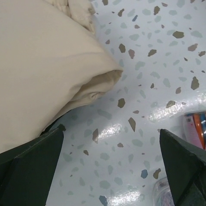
Looking at this frame, should the TCP go left to align with the pink tube seen at x=200, y=131? (Y/N)

N

What distance along the pointing axis separates the jaws from the pink tube seen at x=200, y=131, in cm?

Approx. 5.7 cm

